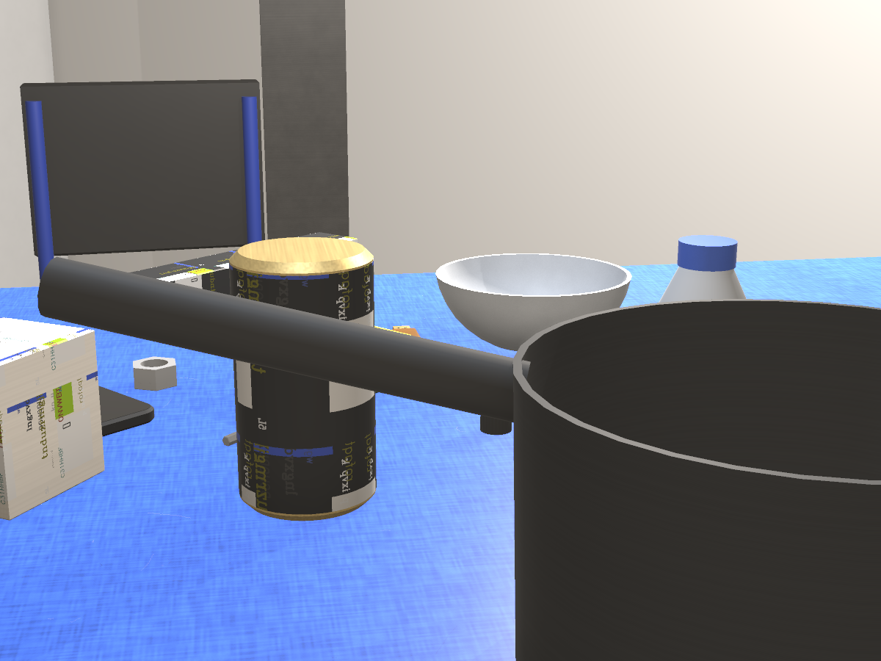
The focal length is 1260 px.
The nut at column 155, row 373 vs the bowl at column 527, row 277, which is nearer the lens? Reply in plain English.
=> Looks like the nut.
Could you estimate how far the can at column 300, row 416 is from the camera? Reply in plain English.
=> 56.3 centimetres from the camera.
Depth estimate for the spot at column 614, row 366, please. Reply in plain English.
=> It's 50.1 centimetres away.
Which is at a greater distance from the camera, the spot at column 666, row 338 or the spot at column 162, row 255? Reply in plain English.
=> The spot at column 162, row 255, I'd say.
whats closer to the camera the spot at column 415, row 117 or the spot at column 446, row 377
Reply in plain English.
=> The spot at column 446, row 377 is in front.
